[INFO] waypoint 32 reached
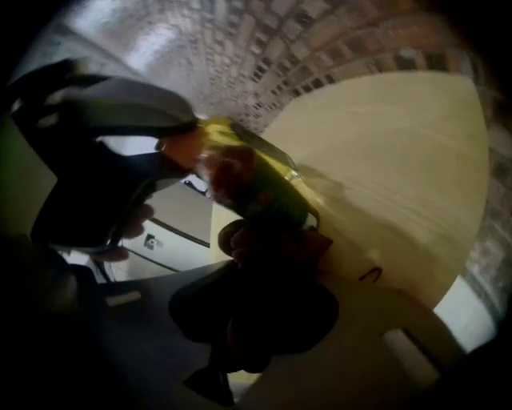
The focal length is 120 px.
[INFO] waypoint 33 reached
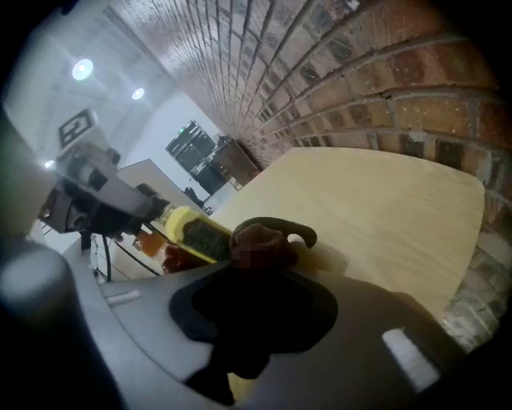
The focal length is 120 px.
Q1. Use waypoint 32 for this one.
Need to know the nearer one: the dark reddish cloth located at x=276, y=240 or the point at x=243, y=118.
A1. dark reddish cloth located at x=276, y=240

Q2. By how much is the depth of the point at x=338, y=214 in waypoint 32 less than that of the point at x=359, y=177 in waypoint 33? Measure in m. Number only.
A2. 0.057

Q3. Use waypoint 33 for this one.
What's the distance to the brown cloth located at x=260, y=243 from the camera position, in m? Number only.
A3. 0.093

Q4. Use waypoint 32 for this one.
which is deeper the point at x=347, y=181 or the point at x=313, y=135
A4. point at x=313, y=135

